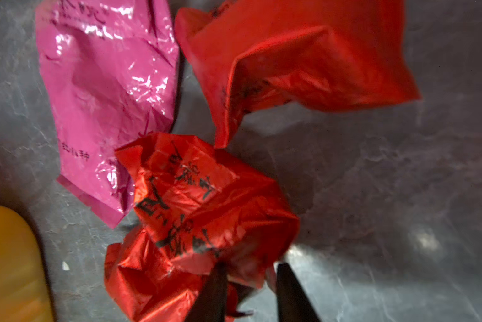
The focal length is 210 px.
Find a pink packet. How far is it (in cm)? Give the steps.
Location: (106, 45)
Endpoints: (51, 107), (176, 87)
Size in the image = √((176 - 51)² + (107 - 87)²) = 127 px
Physical size ≈ 6.3 cm
Distance from the camera = focal length · physical size / size in the image = 210 · 6.3 / 127 = 10.4 cm
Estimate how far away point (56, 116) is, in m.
0.11
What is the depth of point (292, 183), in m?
0.10
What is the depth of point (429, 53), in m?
0.08
